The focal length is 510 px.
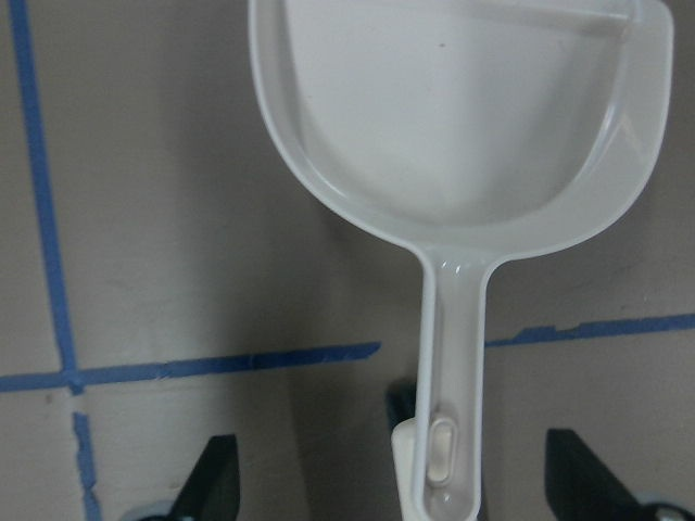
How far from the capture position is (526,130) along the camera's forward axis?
291 millimetres

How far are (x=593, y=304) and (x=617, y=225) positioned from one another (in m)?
0.050

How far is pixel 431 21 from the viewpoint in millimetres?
279

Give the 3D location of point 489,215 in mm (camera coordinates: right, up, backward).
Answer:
(78, 26, -297)

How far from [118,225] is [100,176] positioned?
0.093 feet

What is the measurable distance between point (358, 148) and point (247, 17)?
92 mm

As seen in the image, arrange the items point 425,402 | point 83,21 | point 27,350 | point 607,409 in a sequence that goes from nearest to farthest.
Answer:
point 425,402
point 83,21
point 27,350
point 607,409

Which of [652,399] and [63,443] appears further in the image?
[652,399]

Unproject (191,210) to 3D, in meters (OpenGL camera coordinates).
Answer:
(-0.093, 0.028, -0.287)

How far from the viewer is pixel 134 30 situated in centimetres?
27.2

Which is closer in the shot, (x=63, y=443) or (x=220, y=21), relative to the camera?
(x=220, y=21)

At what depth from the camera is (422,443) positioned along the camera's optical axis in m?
0.235

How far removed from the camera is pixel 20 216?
28.3 centimetres

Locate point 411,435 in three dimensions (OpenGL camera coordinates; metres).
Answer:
(0.028, -0.089, -0.256)

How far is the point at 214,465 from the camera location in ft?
0.404

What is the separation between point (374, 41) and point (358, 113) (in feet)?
0.128

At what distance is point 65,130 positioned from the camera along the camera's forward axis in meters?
0.277

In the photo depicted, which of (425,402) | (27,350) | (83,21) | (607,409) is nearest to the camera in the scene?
(425,402)

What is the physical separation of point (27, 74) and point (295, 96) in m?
0.144

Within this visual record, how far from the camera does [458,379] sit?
9.49 inches

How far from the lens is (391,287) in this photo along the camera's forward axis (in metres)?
0.299

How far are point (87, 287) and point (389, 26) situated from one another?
0.223 m

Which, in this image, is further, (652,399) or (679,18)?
(652,399)
